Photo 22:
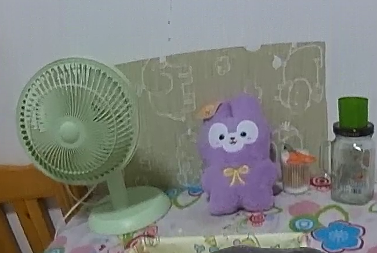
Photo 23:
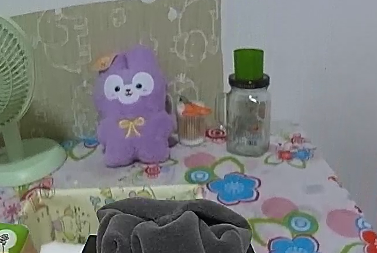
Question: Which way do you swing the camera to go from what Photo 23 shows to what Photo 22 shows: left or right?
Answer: Left.

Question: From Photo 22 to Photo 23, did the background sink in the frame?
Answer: No.

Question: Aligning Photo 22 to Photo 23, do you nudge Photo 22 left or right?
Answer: Left.

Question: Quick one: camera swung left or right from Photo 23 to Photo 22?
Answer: Left.

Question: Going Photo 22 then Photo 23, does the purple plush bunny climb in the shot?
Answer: Yes.

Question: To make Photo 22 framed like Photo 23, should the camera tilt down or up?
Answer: Down.

